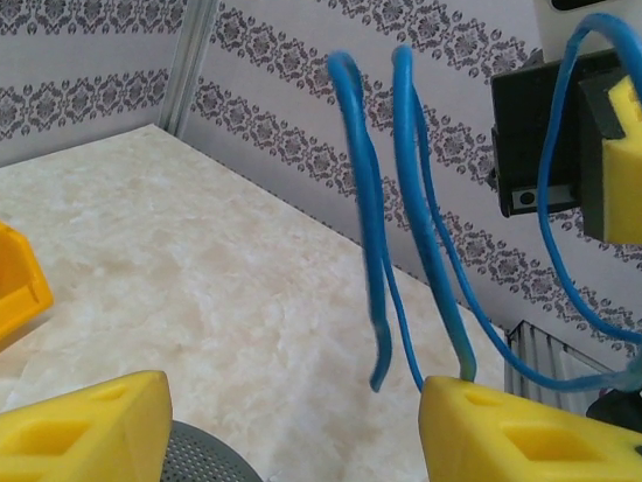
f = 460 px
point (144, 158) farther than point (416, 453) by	23.8 cm.
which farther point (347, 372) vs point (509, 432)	Point (347, 372).
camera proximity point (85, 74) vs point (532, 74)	Point (532, 74).
